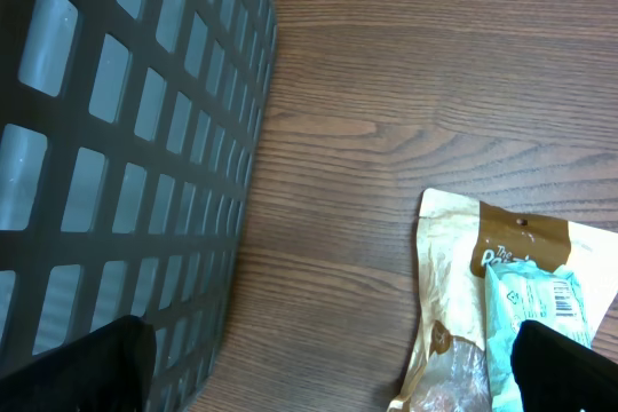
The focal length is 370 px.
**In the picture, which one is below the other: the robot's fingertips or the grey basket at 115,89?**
The robot's fingertips.

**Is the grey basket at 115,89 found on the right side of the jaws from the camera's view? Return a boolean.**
False

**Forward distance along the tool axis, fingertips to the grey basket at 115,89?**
Around 0.054 m.

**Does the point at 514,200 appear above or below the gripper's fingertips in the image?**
Above.

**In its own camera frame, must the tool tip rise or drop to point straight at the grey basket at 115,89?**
Up.

